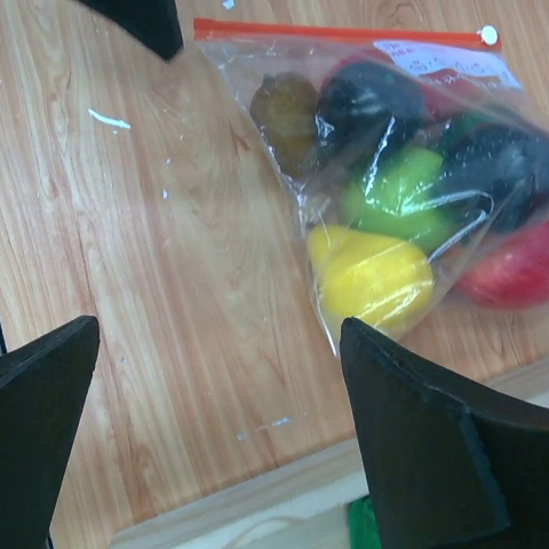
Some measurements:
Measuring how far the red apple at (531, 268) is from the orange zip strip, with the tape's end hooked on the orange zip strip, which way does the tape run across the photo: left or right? Right
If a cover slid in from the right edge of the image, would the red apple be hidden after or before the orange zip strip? Before
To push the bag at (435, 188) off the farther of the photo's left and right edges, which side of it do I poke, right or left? Right
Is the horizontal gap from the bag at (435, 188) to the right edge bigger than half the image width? No
